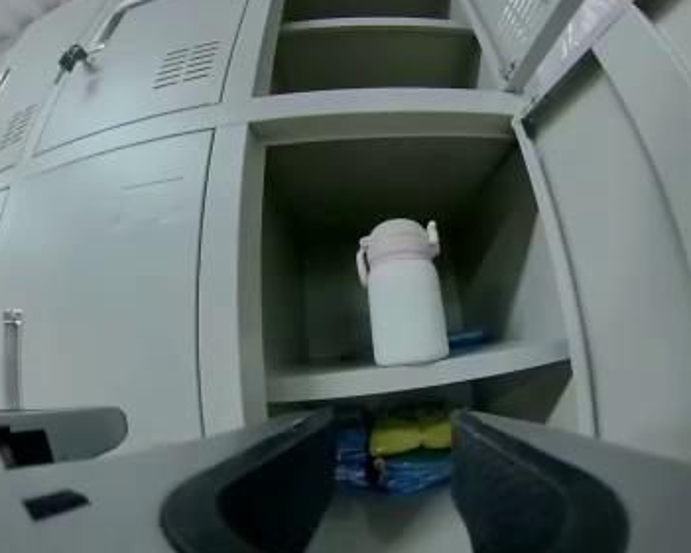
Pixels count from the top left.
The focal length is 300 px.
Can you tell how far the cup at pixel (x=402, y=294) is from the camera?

The estimated depth of the cup at pixel (x=402, y=294) from the camera is 255mm.

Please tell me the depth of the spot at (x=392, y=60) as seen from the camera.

The distance between the lens and the spot at (x=392, y=60) is 392mm.

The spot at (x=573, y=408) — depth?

The spot at (x=573, y=408) has a depth from the camera of 243mm.

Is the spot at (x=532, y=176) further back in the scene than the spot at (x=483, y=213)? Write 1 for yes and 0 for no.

0

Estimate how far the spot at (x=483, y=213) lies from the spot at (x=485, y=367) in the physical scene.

The distance separating the spot at (x=485, y=367) and the spot at (x=483, y=213) is roughly 290mm.

